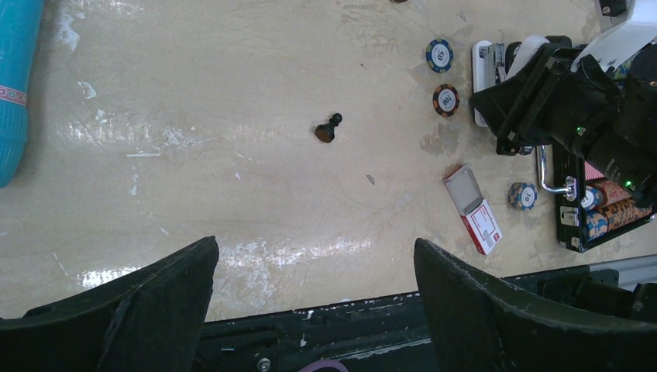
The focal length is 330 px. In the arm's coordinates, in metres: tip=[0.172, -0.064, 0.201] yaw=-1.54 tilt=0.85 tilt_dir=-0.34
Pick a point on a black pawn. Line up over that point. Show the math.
Black pawn: pixel (325, 132)
Spot straight below the gripper: (246, 200)
Error right in the picture ≈ 0.075 m
Error up in the picture ≈ 0.069 m
Picture right, in the arm's axes = (cos(yaw), sin(yaw)) = (cos(-1.54), sin(-1.54)) = (0.031, -1.000)
Picture up, in the arm's axes = (-sin(yaw), cos(yaw)) = (1.000, 0.031)
Move = error right × picture right + error up × picture up = 0.075 × (0.031, -1.000) + 0.069 × (1.000, 0.031) = (0.071, -0.073) m
Goal = tip + move = (0.172, -0.064) + (0.071, -0.073) = (0.243, -0.137) m
Distance to move = √(0.071² + (-0.073)²) = 0.102 m
Lined up before moving (within 0.02 m)? 0.102 ≥ 0.02, so no
